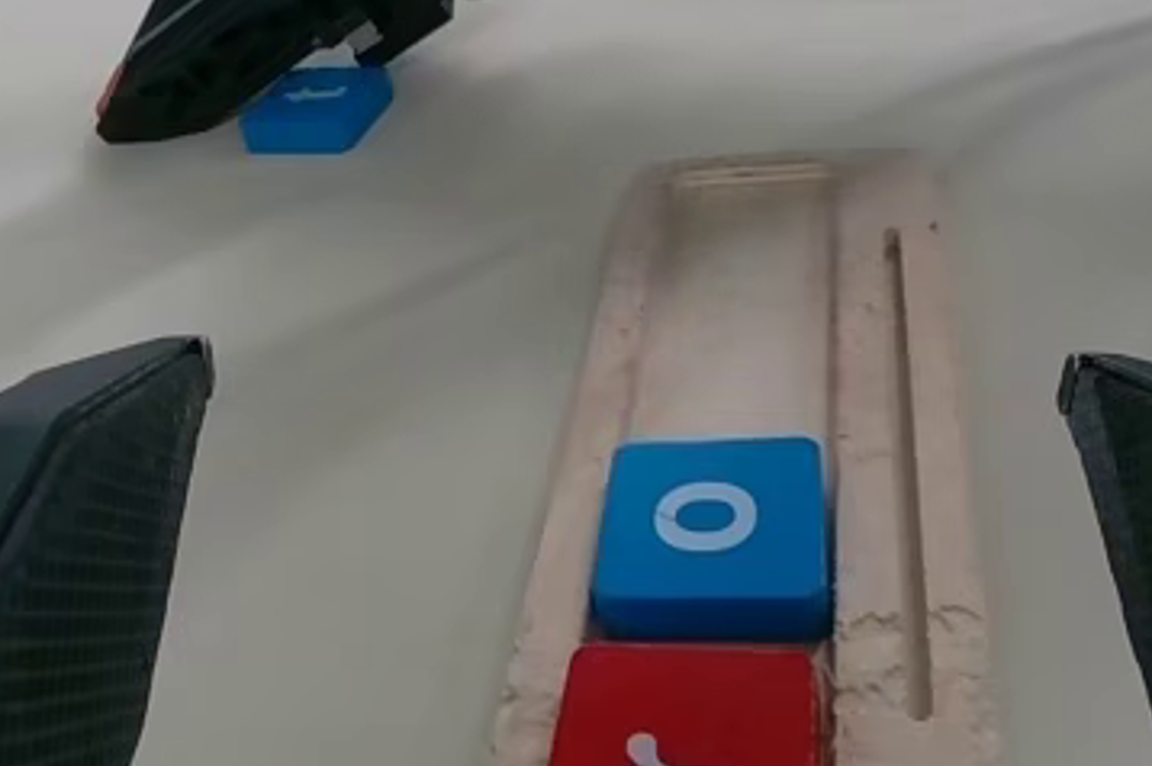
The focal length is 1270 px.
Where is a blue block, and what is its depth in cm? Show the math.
Position in the image: (316, 107)
Opposite edges: (246, 111), (384, 111)
Size in the image = 384 − 246 = 138 px
Actual size ≈ 3.4 cm
Depth = focal length × actual size / size in the image = 1270 × 3.4 / 138 = 31.3 cm
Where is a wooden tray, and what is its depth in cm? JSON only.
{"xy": [934, 597], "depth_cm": 15.8}
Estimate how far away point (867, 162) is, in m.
0.248
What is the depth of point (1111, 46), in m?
0.285
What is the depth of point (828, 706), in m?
0.150
